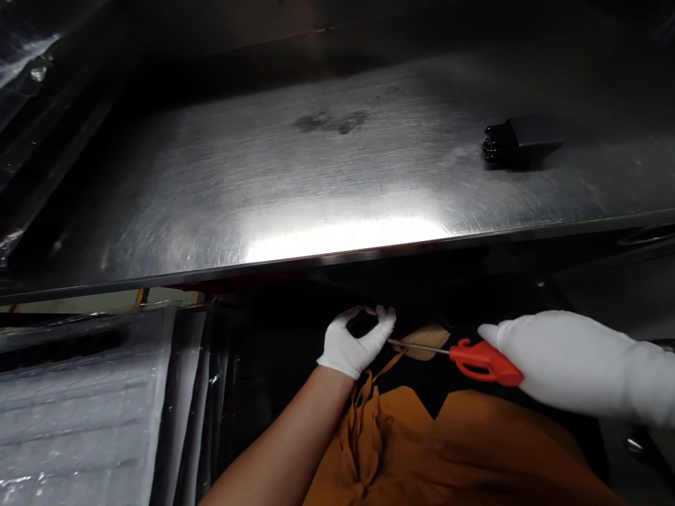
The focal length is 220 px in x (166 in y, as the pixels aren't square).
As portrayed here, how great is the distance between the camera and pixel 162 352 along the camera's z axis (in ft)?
1.487

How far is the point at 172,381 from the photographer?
0.431 meters

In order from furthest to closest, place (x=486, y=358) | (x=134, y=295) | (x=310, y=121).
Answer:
(x=134, y=295) → (x=310, y=121) → (x=486, y=358)

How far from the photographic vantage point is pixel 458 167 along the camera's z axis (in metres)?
0.200

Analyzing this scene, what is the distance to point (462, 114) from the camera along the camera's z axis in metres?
0.233

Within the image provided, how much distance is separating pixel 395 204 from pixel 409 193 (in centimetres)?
1.9

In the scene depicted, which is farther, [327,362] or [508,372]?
[327,362]

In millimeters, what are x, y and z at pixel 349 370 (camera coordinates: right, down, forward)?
(16, 209, 299)

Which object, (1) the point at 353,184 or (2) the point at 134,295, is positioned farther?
(2) the point at 134,295

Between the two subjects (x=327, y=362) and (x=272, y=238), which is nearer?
(x=272, y=238)

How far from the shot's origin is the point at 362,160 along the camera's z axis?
23.3cm

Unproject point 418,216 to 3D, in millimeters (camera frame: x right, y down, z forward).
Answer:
(71, -42, 188)

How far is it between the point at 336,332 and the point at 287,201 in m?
0.254

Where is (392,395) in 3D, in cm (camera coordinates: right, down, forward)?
(6.8, 23.3, 26.6)

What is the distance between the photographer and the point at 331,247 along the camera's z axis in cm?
19.6

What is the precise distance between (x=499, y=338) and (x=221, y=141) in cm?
43.6

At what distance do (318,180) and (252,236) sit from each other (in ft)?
0.326

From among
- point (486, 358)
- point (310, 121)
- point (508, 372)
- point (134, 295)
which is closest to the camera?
point (508, 372)

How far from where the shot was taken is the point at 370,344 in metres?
0.330

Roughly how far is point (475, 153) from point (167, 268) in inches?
12.91

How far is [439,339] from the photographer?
0.398 metres

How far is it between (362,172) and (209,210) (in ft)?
0.544

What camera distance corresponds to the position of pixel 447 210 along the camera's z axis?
183 millimetres
